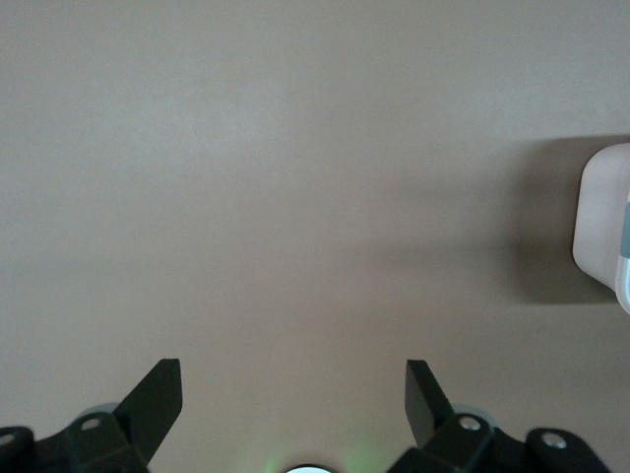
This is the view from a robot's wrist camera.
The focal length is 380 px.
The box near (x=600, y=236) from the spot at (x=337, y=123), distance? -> 386 millimeters
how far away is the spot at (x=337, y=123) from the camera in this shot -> 557 millimeters
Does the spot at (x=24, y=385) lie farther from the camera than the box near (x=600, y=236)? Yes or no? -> yes
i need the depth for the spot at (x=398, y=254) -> 593 millimeters
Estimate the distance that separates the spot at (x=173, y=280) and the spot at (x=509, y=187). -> 542 millimeters
